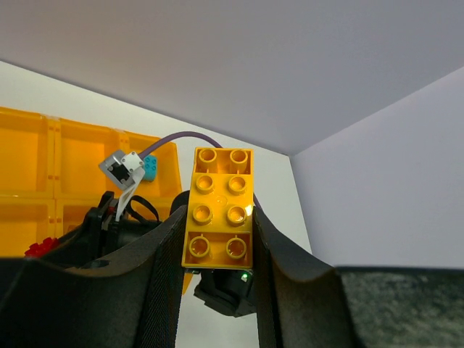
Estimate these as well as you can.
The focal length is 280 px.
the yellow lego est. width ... 30 millimeters
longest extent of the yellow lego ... 61 millimeters
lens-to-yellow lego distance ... 136 millimeters
